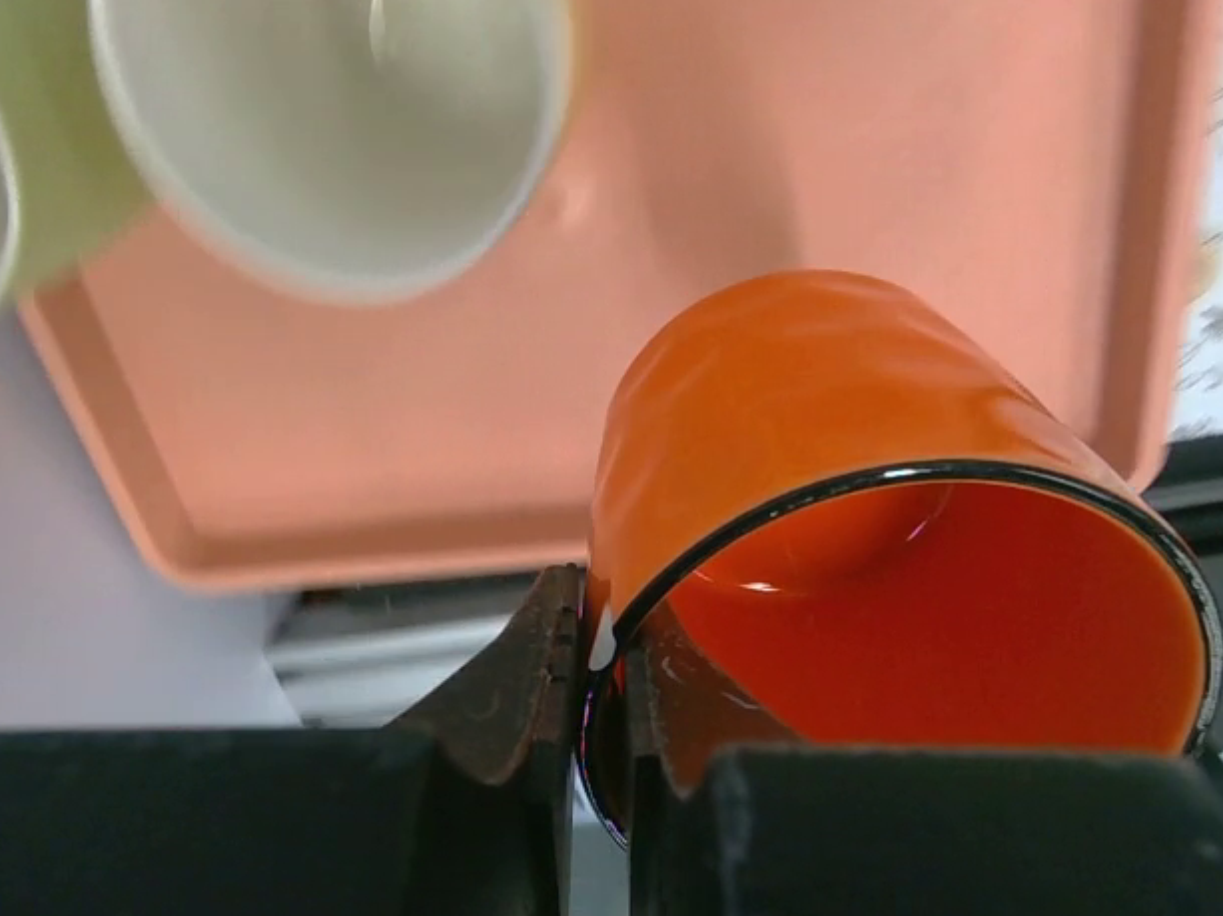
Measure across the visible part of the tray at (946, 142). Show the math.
True span ~ 33.9 cm
Edge pixels: (41, 351), (1195, 194)
Apparent span = sqrt((1195 - 41)**2 + (351 - 194)**2) = 1165 px
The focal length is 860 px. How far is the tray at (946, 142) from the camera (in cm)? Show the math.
Depth = focal length * true span / apparent span = 860 * 33.9 / 1165 = 25.0 cm
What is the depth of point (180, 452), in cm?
30.9
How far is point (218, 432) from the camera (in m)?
0.30
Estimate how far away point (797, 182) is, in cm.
24.7
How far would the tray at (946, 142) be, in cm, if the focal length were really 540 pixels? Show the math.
Depth = focal length * true span / apparent span = 540 * 33.9 / 1165 = 15.7 cm
